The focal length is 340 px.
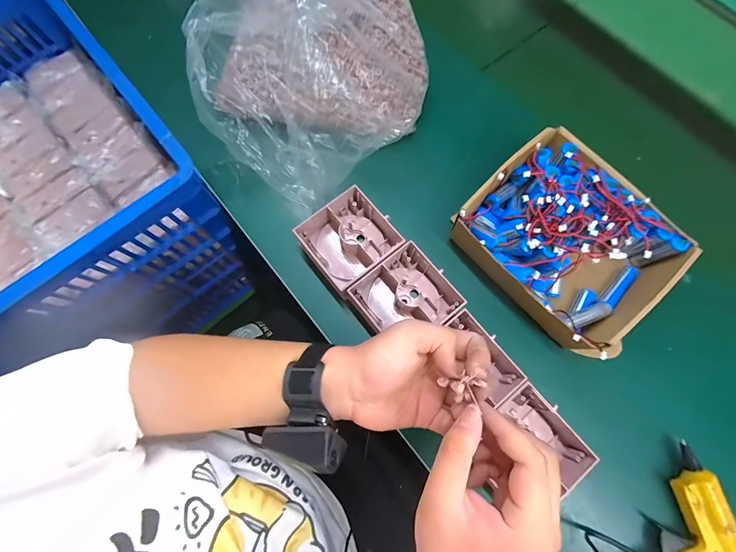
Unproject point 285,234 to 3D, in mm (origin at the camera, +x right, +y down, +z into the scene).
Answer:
(-119, -60, 486)

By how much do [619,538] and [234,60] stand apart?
2.441ft

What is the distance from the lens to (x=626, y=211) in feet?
1.238

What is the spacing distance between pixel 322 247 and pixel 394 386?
0.228 m

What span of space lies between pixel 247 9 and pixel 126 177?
30.3 centimetres

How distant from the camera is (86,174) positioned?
0.521m

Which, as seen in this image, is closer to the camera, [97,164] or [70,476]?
[70,476]

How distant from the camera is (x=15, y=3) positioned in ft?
1.695

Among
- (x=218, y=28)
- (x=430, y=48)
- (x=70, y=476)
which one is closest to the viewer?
(x=70, y=476)

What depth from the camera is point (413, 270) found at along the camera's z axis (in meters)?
0.441

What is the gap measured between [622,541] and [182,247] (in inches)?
26.57

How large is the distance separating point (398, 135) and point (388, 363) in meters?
0.324

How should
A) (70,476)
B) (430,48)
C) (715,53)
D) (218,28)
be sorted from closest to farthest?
(70,476), (218,28), (430,48), (715,53)

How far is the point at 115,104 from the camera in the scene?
0.540 metres

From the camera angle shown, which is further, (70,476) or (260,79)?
(260,79)

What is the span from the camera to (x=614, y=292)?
41.5 cm

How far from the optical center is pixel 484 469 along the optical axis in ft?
0.941

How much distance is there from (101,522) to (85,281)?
0.355 m

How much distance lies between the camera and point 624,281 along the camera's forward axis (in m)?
0.418

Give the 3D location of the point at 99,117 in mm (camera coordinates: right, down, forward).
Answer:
(-437, -258, 548)

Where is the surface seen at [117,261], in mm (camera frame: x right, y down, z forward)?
(-344, -20, 462)

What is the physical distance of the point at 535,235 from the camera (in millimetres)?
376

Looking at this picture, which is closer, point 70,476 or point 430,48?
point 70,476
